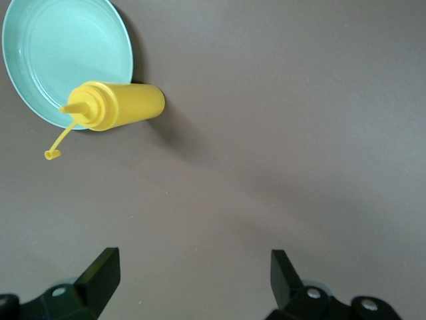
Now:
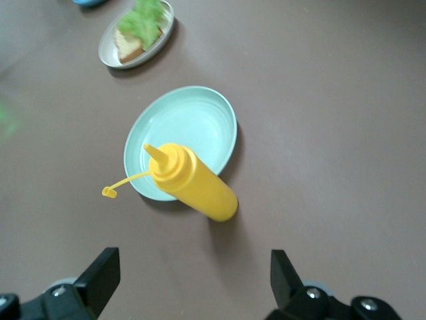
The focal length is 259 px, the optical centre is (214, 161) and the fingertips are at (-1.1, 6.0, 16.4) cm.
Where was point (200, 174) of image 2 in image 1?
[121, 98]
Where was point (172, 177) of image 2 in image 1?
[101, 118]
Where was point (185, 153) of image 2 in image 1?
[97, 89]
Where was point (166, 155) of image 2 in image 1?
[83, 102]
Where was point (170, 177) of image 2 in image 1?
[100, 119]
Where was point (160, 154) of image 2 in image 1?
[78, 106]
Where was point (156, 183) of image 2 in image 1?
[91, 129]
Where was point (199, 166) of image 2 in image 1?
[115, 91]
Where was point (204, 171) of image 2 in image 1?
[122, 92]
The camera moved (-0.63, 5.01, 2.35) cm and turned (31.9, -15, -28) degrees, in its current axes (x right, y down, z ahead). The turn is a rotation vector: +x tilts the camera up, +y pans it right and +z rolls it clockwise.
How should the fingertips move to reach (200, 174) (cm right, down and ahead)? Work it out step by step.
Same point in image 1: (121, 98)
Lens distortion: small
With the camera's turn undone = (121, 98) rotated by (-31.9, 15, 28) degrees = (195, 222)
Shift in y = 222 - 174 = 48 px
Pixels from centre = 222 - 161 = 61 px
Depth = (focal length × move down - pixels from centre × move ahead) / shift = (259 × 5.01 - 61 × 2.35) / 48 = (1297.59 - 143.35) / 48 = 1154.24 / 48 = 24.0 cm
Right of the camera = (x - centre x) × depth / focal length = (200 - 214) × 24.0 / 259 = -1.3 cm
Down from the camera = (y - centre y) × depth / focal length = (174 - 161) × 24.0 / 259 = 1.2 cm
From the fingertips = (right, down, depth) - fingertips = (-1.3, 1.2, 24.0) - (-1.1, 6.0, 16.4) = (-0.2, -4.8, 7.6) cm
Would closing now pinch that exact spot? no
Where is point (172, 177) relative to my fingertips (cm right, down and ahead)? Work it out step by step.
Same point in image 1: (101, 118)
Lens distortion: small
With the camera's turn undone = (101, 118) rotated by (-31.9, 15, 28) degrees = (169, 229)
Shift in y = 229 - 177 = 52 px
Pixels from centre = 229 - 161 = 68 px
Depth = (focal length × move down - pixels from centre × move ahead) / shift = (259 × 5.01 - 68 × 2.35) / 52 = (1297.59 - 159.8) / 52 = 1137.79 / 52 = 21.9 cm
Right of the camera = (x - centre x) × depth / focal length = (172 - 214) × 21.9 / 259 = -3.6 cm
Down from the camera = (y - centre y) × depth / focal length = (177 - 161) × 21.9 / 259 = 1.4 cm
From the fingertips = (right, down, depth) - fingertips = (-3.6, 1.4, 21.9) - (-1.1, 6.0, 16.4) = (-2.5, -4.6, 5.5) cm
Would closing now pinch that exact spot? no
